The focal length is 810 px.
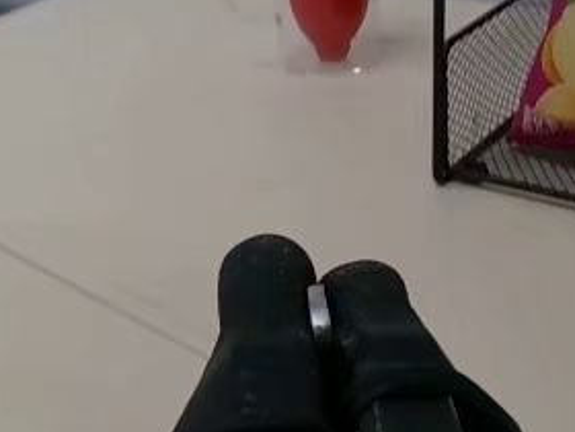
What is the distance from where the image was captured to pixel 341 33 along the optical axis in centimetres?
50.6

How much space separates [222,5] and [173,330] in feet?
1.372

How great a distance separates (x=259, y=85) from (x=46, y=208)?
17.3cm

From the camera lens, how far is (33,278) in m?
0.348

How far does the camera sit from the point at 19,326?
12.56 inches

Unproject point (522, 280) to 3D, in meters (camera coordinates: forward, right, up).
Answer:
(0.316, 0.090, -0.025)

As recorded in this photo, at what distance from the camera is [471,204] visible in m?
0.367

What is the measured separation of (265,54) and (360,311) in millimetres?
490

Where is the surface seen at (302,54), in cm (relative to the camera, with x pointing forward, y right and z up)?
(51.7, 0.9, 10.2)

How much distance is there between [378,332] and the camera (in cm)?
8.3

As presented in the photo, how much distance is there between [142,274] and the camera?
1.128ft

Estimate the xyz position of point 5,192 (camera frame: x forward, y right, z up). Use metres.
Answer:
(0.421, -0.151, 0.013)

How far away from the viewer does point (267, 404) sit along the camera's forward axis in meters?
0.067

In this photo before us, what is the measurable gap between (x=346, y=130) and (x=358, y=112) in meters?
0.025

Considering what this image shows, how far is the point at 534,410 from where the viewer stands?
25.8 cm

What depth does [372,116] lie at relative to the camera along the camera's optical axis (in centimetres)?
45.8

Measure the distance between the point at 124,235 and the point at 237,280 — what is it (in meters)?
0.286
